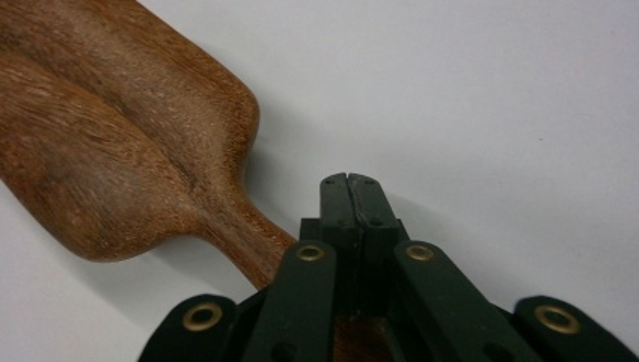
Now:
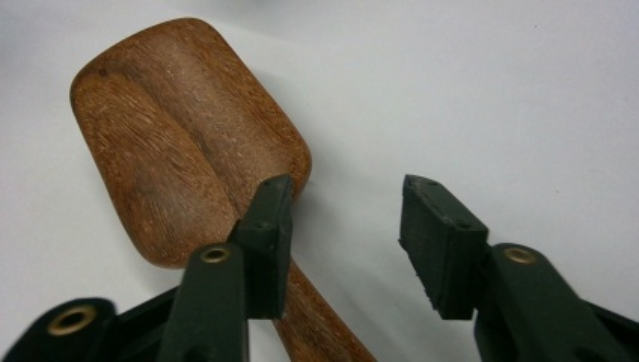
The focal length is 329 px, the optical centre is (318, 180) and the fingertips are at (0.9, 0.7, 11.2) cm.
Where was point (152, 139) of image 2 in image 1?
[55, 114]
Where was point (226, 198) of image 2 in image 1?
[167, 160]
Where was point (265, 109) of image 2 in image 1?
[191, 56]
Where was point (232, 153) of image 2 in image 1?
[162, 108]
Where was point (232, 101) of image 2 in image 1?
[149, 53]
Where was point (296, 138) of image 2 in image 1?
[234, 81]
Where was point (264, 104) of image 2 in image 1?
[188, 52]
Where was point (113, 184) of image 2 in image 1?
[16, 180]
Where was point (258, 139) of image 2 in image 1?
[190, 89]
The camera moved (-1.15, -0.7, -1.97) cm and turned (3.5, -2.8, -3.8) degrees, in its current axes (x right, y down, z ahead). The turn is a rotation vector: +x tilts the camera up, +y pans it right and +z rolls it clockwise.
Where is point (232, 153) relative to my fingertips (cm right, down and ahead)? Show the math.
Same point in image 1: (162, 108)
Lens distortion: small
Without the rotation = (162, 108) rotated by (-3.5, 2.8, 3.8) degrees = (187, 121)
Shift in x = 187 − 232 = -45 px
Pixels from centre = 187 − 318 = -131 px
Depth = (focal length × move right − pixels from centre × move ahead) / shift = (329 × (-1.15) − (-131) × (-1.97)) / (-45) = (-378.35 − 258.07) / (-45) = -636.42 / (-45) = 14.1 cm
Right of the camera = (x − centre x) × depth / focal length = (232 − 318) × 14.1 / 329 = -3.7 cm
Down from the camera = (y − centre y) × depth / focal length = (153 − 180) × 14.1 / 329 = -1.2 cm
Offset = (right, down, depth) − fingertips = (-3.7, -1.2, 14.1) − (0.9, 0.7, 11.2) = (-4.6, -1.9, 2.9) cm
Is that point where the fingertips would close? no
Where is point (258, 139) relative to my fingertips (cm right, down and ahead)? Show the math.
Same point in image 1: (190, 89)
Lens distortion: small
Without the rotation = (190, 89) rotated by (-3.5, 2.8, 3.8) degrees = (215, 104)
Shift in x = 215 − 258 = -43 px
Pixels from centre = 215 − 318 = -103 px
Depth = (focal length × move right − pixels from centre × move ahead) / shift = (329 × (-1.15) − (-103) × (-1.97)) / (-43) = (-378.35 − 202.91) / (-43) = -581.26 / (-43) = 13.5 cm
Right of the camera = (x − centre x) × depth / focal length = (258 − 318) × 13.5 / 329 = -2.5 cm
Down from the camera = (y − centre y) × depth / focal length = (139 − 180) × 13.5 / 329 = -1.7 cm
Offset = (right, down, depth) − fingertips = (-2.5, -1.7, 13.5) − (0.9, 0.7, 11.2) = (-3.4, -2.4, 2.3) cm
Is that point where the fingertips would close? no
